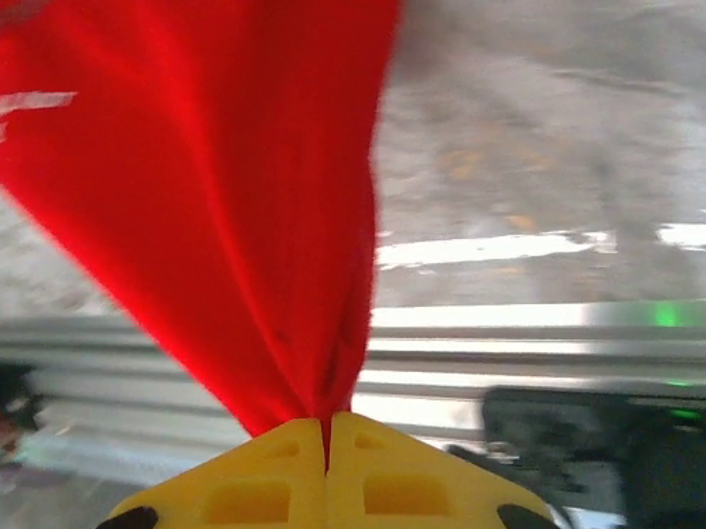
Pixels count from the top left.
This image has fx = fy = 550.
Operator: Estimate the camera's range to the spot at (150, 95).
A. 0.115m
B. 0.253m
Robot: B
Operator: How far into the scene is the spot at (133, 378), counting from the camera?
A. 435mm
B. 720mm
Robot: A
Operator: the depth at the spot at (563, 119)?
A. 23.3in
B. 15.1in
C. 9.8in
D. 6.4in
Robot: C
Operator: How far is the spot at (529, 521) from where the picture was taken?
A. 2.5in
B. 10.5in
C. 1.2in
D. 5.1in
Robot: A
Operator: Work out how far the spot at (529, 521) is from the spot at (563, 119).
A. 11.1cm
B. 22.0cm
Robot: B
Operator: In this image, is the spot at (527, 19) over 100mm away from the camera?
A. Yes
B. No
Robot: A
